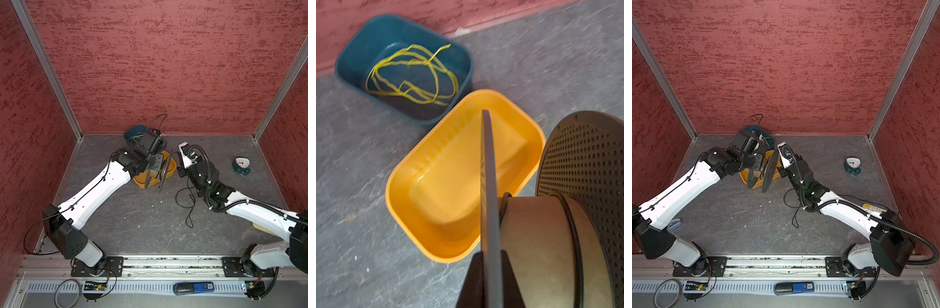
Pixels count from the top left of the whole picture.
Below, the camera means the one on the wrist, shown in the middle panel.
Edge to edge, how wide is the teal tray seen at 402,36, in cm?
The estimated width of the teal tray seen at 402,36 is 16.2 centimetres.

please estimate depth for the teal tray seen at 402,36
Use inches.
The teal tray seen at 402,36 sits 16.8 inches from the camera.

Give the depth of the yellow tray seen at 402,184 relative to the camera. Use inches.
Seen from the camera, the yellow tray seen at 402,184 lies at a depth of 13.4 inches.

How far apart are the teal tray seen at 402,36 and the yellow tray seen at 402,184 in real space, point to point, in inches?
The distance of the teal tray seen at 402,36 from the yellow tray seen at 402,184 is about 11.5 inches.

